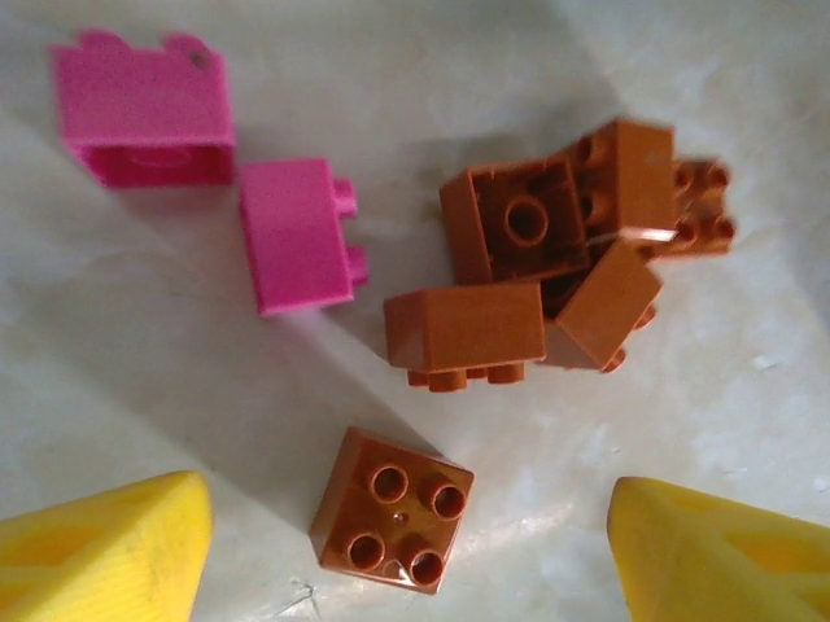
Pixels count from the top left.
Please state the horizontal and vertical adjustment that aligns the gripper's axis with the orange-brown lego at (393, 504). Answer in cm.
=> left 0.4 cm / down 2.3 cm
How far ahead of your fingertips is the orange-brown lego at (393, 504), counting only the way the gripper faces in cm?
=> 2.1 cm
